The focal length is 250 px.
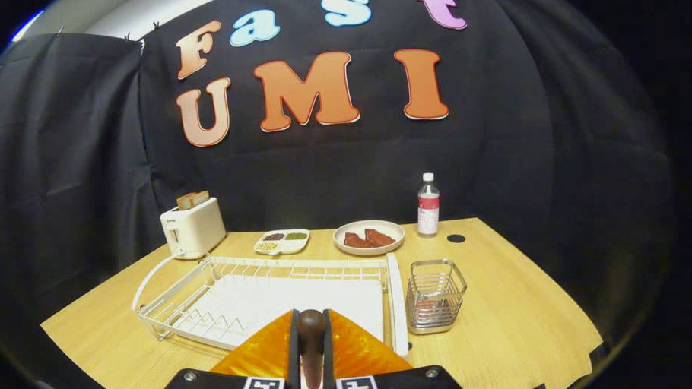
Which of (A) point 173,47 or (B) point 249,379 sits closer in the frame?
(B) point 249,379

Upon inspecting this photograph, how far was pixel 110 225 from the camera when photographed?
67.2 cm

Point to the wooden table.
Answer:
(499,336)

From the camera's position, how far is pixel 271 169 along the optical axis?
828 millimetres

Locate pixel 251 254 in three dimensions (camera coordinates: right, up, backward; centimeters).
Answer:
(-24.7, -18.3, -60.6)

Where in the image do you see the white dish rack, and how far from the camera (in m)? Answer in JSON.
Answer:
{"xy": [241, 291], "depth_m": 0.414}

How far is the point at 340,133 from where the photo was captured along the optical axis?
2.556 feet

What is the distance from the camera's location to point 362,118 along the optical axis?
762mm

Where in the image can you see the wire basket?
(435, 295)

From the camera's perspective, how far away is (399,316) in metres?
0.216

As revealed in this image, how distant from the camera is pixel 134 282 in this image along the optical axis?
1.402 feet

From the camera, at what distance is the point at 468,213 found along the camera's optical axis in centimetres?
79.6

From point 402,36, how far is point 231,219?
1.018 m

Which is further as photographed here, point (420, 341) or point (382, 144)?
point (382, 144)

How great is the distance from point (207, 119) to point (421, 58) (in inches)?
32.04

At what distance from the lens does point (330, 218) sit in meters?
0.845

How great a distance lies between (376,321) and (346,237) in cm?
35.3

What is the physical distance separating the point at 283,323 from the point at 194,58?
1133 mm

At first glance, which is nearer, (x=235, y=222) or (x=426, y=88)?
(x=426, y=88)

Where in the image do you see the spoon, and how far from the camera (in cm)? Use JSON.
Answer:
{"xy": [311, 352], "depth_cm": 10.3}

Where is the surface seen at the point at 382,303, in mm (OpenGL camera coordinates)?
(67, -203, -371)
